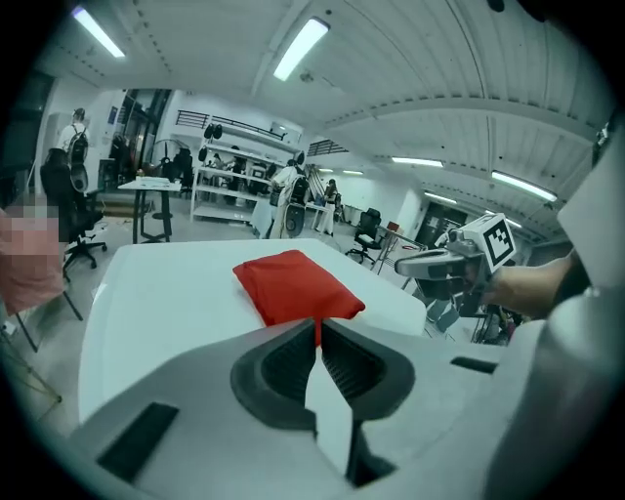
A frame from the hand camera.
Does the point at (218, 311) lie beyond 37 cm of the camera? No.
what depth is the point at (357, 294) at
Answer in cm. 41.1 cm.
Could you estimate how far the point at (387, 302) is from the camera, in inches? 16.1 in.
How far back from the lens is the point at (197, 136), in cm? 510.7 cm.
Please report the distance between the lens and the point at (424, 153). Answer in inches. 106.8 in.
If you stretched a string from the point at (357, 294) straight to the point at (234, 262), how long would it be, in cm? 36.3 cm.
